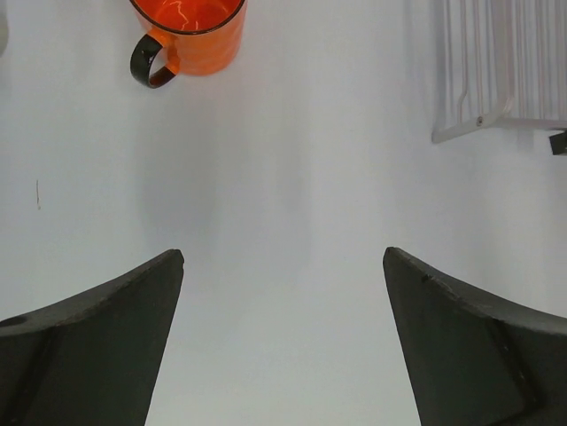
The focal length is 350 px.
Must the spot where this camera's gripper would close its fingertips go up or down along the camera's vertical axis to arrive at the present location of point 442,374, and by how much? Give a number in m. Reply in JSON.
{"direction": "down", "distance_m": 0.026}

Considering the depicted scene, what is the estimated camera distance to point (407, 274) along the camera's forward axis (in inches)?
4.79

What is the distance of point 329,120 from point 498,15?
160 mm

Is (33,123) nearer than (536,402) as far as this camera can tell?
No

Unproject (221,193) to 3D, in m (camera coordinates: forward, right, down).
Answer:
(0.322, -0.061, -0.020)

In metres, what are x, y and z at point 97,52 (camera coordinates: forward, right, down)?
(0.303, -0.167, -0.144)

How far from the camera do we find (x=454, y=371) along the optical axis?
3.49 inches

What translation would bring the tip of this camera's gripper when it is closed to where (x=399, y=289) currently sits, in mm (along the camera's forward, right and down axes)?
(-19, 44, 10)

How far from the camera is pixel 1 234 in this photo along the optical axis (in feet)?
0.94

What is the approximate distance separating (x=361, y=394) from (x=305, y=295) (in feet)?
0.38

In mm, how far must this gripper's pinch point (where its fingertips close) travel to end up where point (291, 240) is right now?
185

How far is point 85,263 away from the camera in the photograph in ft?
0.98

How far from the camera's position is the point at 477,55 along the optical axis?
1.231 feet

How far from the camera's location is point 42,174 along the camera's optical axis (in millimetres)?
294

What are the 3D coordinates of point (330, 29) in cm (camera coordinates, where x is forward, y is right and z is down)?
(34.4, 4.4, -18.6)

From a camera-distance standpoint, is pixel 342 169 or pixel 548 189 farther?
pixel 548 189

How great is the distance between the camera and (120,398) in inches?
3.67

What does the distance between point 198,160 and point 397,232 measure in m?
0.21

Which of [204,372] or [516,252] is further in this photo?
[516,252]

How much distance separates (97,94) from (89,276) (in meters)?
0.16

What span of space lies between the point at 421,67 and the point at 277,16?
15.8 centimetres

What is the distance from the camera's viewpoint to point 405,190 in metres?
0.36

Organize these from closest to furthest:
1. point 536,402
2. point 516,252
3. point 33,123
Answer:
point 536,402 < point 33,123 < point 516,252

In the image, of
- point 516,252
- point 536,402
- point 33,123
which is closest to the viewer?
point 536,402

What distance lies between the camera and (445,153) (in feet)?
1.20

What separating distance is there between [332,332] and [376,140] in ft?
0.65

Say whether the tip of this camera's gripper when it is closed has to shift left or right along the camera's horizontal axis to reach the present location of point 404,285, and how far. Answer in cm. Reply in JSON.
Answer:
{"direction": "right", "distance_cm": 4.4}
